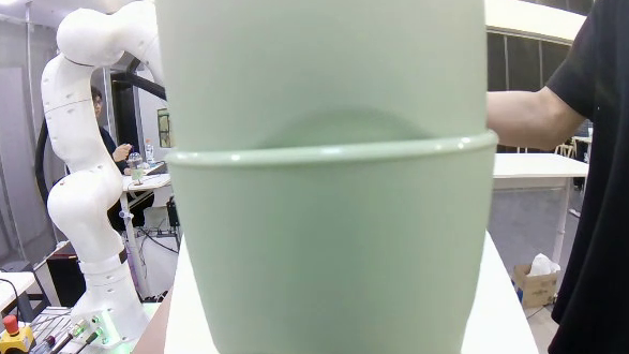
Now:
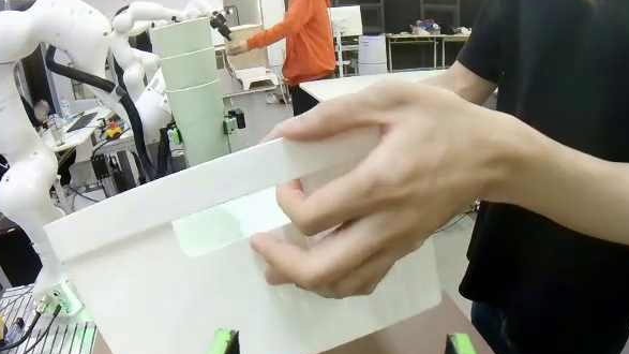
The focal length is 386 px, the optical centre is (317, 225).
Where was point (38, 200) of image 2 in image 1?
[91, 213]
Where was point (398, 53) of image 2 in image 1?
hidden
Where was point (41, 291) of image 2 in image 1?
[79, 314]
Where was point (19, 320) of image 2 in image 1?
[51, 338]
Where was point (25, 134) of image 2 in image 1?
[92, 143]
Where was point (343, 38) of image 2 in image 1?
hidden
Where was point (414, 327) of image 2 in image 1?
out of view
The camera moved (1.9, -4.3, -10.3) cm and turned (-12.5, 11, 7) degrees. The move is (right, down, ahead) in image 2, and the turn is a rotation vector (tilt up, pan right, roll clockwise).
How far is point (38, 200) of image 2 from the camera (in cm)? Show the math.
In image 1: (91, 213)
Lens distortion: too large to triangulate
Depth ≈ 66.0 cm
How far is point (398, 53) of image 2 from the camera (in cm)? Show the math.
In image 1: hidden, so can't triangulate
Depth ≈ 569.1 cm
